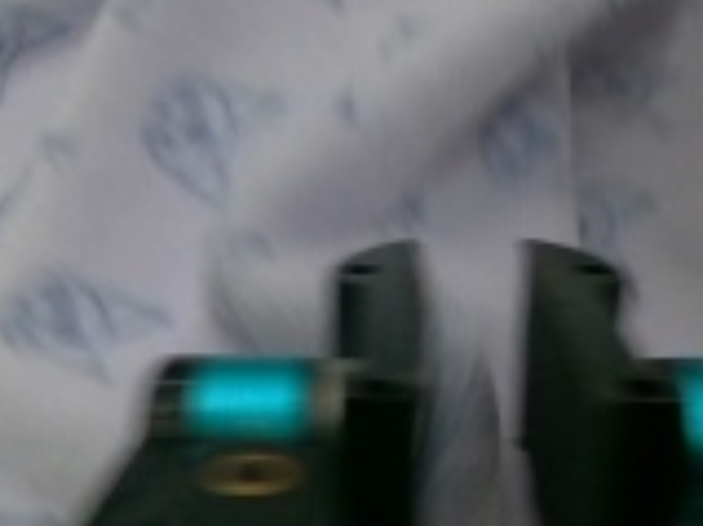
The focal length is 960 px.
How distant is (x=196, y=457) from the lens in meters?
0.073

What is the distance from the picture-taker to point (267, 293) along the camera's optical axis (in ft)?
0.523

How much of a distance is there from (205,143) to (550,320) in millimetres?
101

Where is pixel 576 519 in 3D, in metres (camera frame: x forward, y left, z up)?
(0.085, -0.020, -0.023)

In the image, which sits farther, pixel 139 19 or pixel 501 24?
pixel 139 19

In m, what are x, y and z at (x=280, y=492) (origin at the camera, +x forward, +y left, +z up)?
(0.067, 0.005, -0.016)

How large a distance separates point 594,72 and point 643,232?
3.1cm

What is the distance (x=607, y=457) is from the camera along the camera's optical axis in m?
0.078

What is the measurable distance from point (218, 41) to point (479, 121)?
0.054 metres

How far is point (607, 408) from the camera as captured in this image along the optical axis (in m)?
0.077

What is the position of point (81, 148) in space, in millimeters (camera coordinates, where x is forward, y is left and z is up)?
(178, 49, 21)

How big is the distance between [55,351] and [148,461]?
96mm

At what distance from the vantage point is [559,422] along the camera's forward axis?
0.291 feet

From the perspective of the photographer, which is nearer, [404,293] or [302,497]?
[302,497]

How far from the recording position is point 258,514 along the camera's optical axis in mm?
65

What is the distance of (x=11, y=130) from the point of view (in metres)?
0.215

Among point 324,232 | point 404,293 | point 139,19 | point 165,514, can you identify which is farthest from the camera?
point 139,19

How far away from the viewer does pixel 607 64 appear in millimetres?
177

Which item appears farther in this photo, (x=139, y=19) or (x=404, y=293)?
(x=139, y=19)

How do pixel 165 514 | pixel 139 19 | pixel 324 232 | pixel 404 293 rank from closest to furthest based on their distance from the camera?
1. pixel 165 514
2. pixel 404 293
3. pixel 324 232
4. pixel 139 19

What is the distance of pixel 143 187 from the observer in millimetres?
176

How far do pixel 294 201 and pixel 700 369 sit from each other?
94mm
